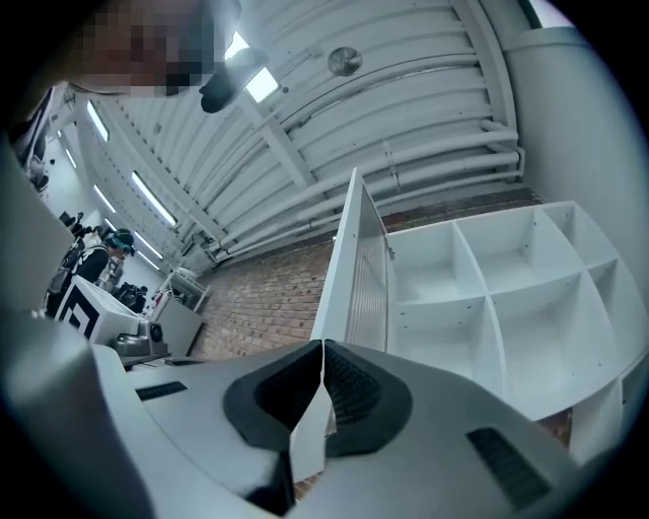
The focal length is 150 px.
Can you tell me whether point <331, 223> or point <346, 158> is closer to the camera?
(A) point <331, 223> (B) point <346, 158>
-> B
Can you tell me whether point <199, 299> or point <440, 202> is closer to the camera?
(A) point <440, 202> (B) point <199, 299>
-> A
Can you tell me whether point <194, 199> or point <410, 303> is closer to the camera?
(A) point <410, 303> (B) point <194, 199>
-> A
What's the distance from my viewpoint to point <306, 196>?
(A) 2.09 m (B) 1.22 m
-> B
